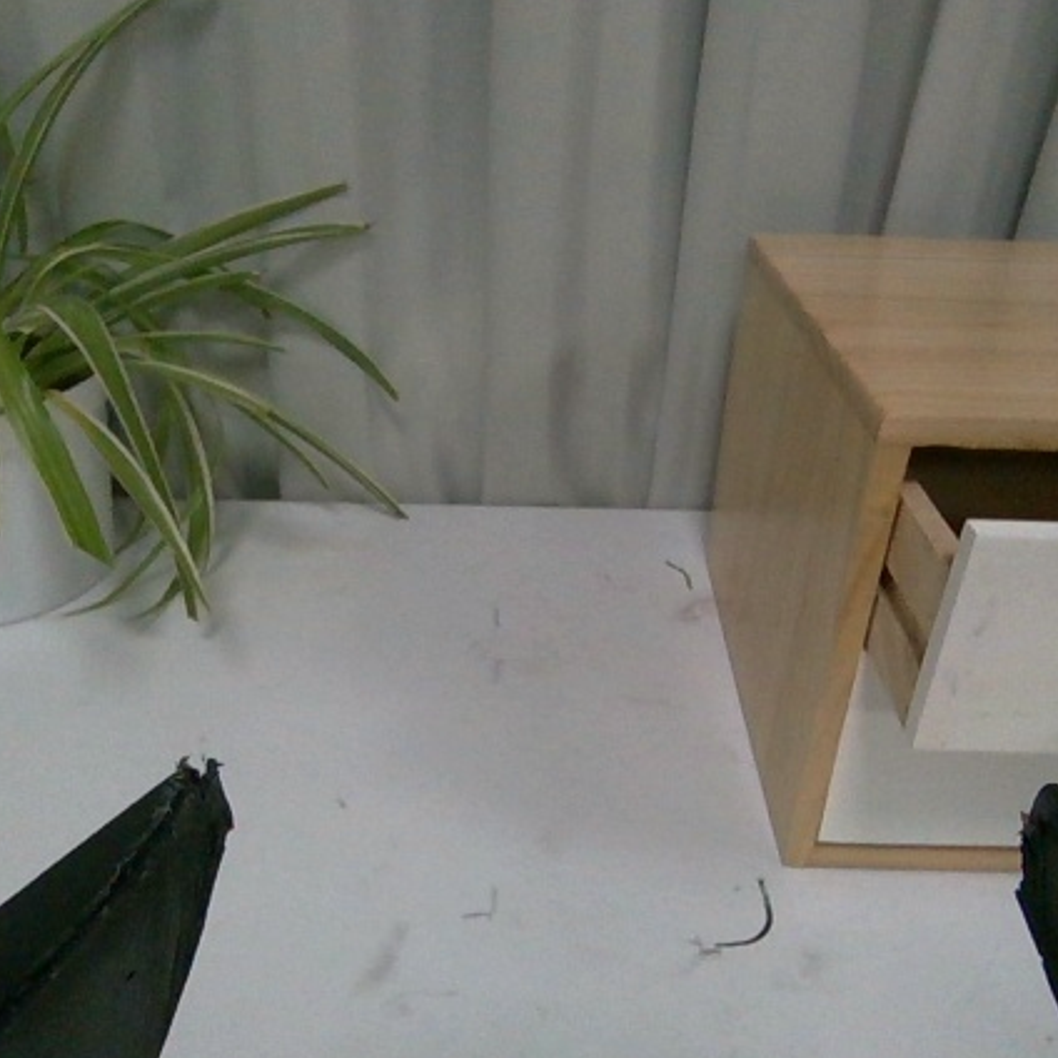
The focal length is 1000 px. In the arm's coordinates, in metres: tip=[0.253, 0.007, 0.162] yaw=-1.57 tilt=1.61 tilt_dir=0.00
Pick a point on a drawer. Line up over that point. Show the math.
Drawer: at (1036, 570)
Going straight down, the gripper lands: below the picture
Error right in the picture ~ 0.139 m
Error up in the picture ~ 0.168 m
Picture right, in the arm's axes = (cos(yaw), sin(yaw)) = (cos(-1.57), sin(-1.57)) = (0.001, -1.000)
Picture up, in the arm's axes = (-sin(yaw), cos(yaw)) = (1.000, 0.001)
Move = error right * picture right + error up * picture up = 0.139 * (0.001, -1.000) + 0.168 * (1.000, 0.001) = (0.168, -0.139) m
Target = tip + move = (0.253, 0.007) + (0.168, -0.139) = (0.421, -0.132) m
Length of the move = sqrt(0.168**2 + (-0.139)**2) = 0.218 m
Lined up already (within 0.02 m)? 0.218 >= 0.02, so no
